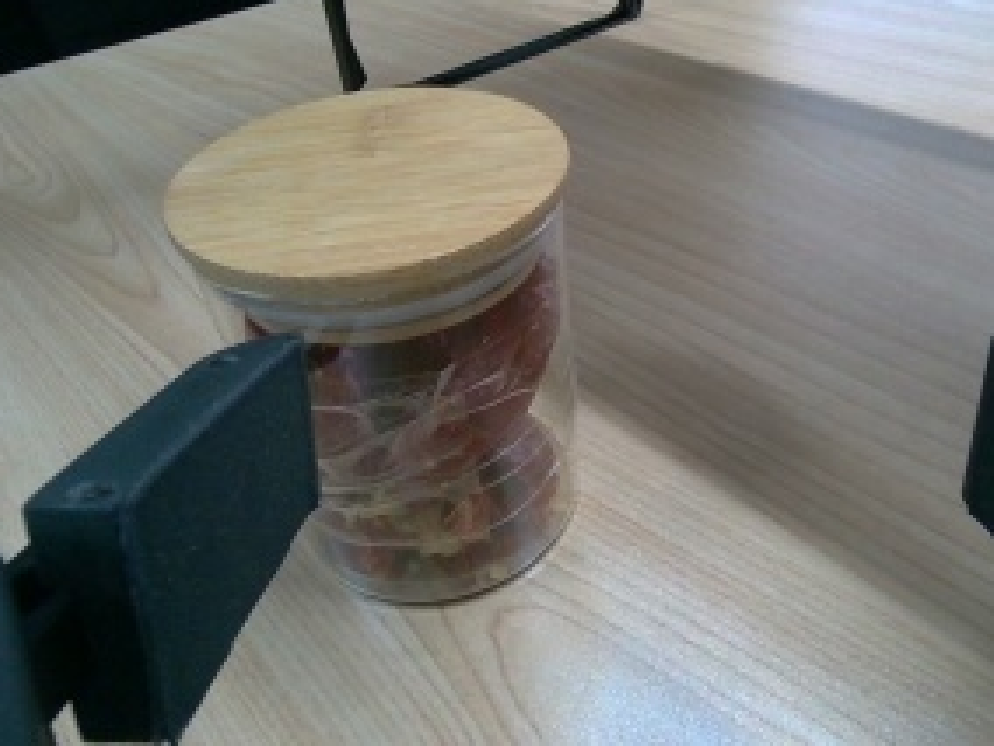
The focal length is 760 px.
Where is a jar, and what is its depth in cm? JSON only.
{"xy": [365, 218], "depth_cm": 11.5}
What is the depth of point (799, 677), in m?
0.14
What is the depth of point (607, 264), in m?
0.25
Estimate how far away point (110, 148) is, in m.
0.35
